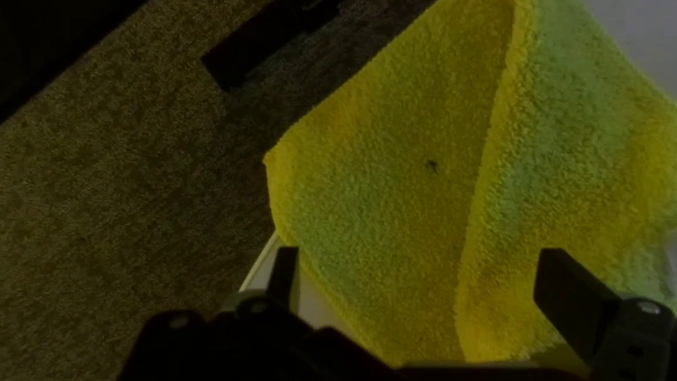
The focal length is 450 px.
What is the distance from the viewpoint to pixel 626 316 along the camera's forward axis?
111 mm

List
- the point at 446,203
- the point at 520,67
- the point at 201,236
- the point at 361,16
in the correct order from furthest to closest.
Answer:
the point at 201,236 > the point at 361,16 > the point at 446,203 > the point at 520,67

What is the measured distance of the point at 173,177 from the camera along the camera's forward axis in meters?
0.974

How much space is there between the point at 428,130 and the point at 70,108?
972 millimetres

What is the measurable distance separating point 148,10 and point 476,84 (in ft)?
2.923

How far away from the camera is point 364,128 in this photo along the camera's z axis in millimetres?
208

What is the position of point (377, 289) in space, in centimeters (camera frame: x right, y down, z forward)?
(1.9, 5.0, 22.3)

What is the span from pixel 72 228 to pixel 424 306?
1.011m

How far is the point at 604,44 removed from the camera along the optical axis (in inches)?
7.61

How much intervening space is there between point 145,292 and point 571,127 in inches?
40.73

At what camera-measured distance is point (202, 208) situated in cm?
98.7

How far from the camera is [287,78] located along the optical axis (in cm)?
92.5

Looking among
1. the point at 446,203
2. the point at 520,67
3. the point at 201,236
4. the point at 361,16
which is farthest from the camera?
the point at 201,236

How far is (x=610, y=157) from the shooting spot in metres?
0.202

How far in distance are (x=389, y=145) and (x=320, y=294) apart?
83mm

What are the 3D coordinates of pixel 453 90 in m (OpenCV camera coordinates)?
(0.051, -0.045, 0.201)

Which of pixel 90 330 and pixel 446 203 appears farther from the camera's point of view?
pixel 90 330

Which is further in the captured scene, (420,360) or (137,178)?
(137,178)

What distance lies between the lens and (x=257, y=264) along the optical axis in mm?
232

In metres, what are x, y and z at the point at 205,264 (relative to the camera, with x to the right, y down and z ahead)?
(-0.304, 0.170, 1.016)

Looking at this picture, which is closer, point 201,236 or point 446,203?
point 446,203

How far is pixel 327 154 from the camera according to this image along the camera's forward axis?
0.212 meters

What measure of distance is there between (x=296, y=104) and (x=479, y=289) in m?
0.770
